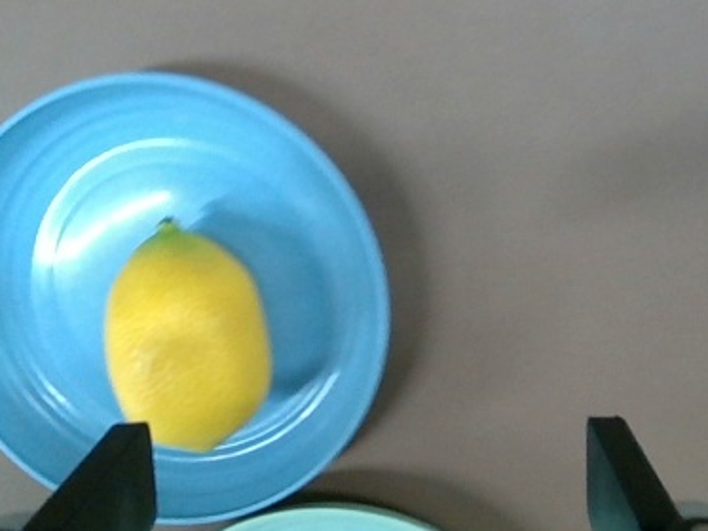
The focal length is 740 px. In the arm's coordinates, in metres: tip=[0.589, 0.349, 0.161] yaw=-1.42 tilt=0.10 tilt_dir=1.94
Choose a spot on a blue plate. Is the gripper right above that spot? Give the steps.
Blue plate: pixel (76, 179)
Where the gripper would land: (426, 252)
Offset right in the picture ≈ -0.148 m
Offset up in the picture ≈ 0.034 m
Picture right, in the arm's axes = (cos(yaw), sin(yaw)) = (cos(-1.42), sin(-1.42)) = (0.150, -0.989)
Picture up, in the arm's axes = (-sin(yaw), cos(yaw)) = (0.989, 0.150)
Move = offset right × picture right + offset up × picture up = -0.148 × (0.150, -0.989) + 0.034 × (0.989, 0.150) = (0.011, 0.151) m
Target = tip + move = (0.589, 0.349) + (0.011, 0.151) = (0.600, 0.500) m
Length of the move = √(0.011² + 0.151²) = 0.151 m
Lined up (within 0.02 m)? 0.151 ≥ 0.02, so no
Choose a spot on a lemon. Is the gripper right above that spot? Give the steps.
Lemon: pixel (185, 330)
Where the gripper would land: (426, 252)
Offset right in the picture ≈ -0.084 m
Offset up in the picture ≈ -0.015 m
Picture right, in the arm's axes = (cos(yaw), sin(yaw)) = (cos(-1.42), sin(-1.42)) = (0.150, -0.989)
Picture up, in the arm's axes = (-sin(yaw), cos(yaw)) = (0.989, 0.150)
Move = offset right × picture right + offset up × picture up = -0.084 × (0.150, -0.989) + (-0.015) × (0.989, 0.150) = (-0.027, 0.081) m
Target = tip + move = (0.589, 0.349) + (-0.027, 0.081) = (0.562, 0.430) m
Length of the move = √((-0.027)² + 0.081²) = 0.085 m
Lined up (within 0.02 m)? 0.085 ≥ 0.02, so no
